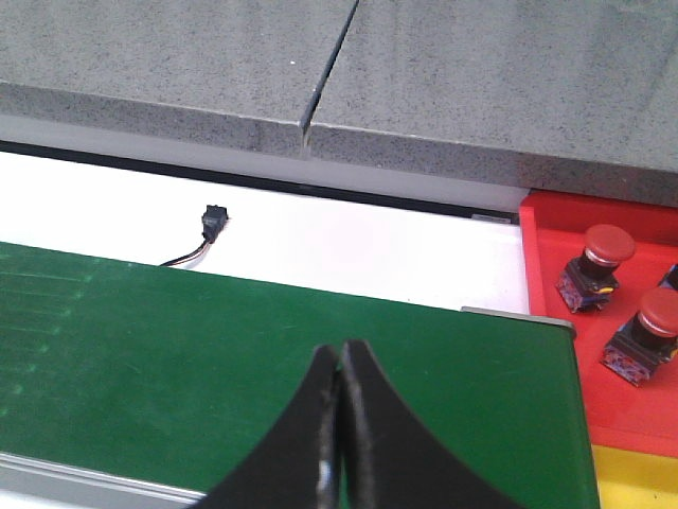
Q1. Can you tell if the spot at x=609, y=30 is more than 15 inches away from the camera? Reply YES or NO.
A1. YES

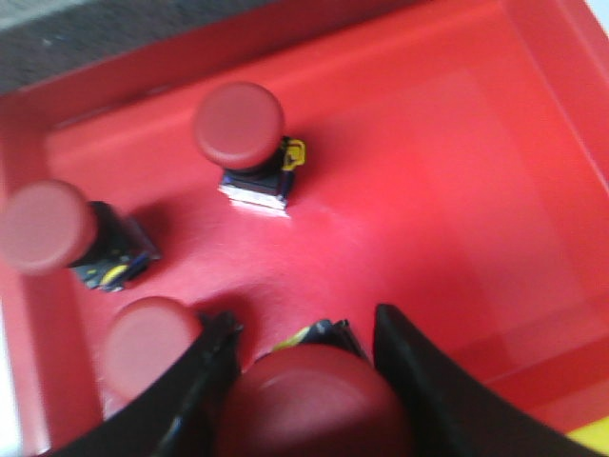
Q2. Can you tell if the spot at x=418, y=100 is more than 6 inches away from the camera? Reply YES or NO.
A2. YES

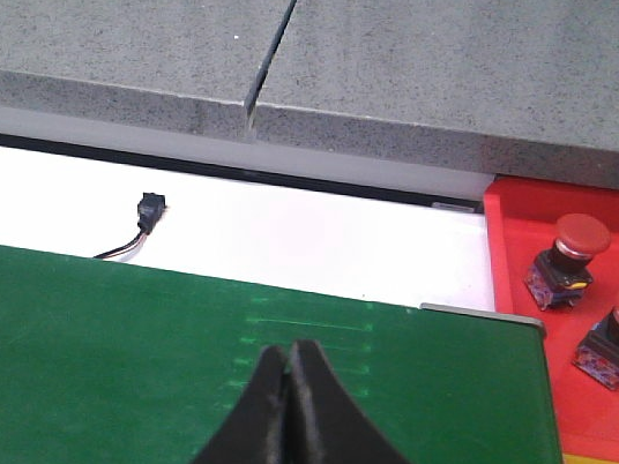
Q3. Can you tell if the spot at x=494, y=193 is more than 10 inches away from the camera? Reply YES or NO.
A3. YES

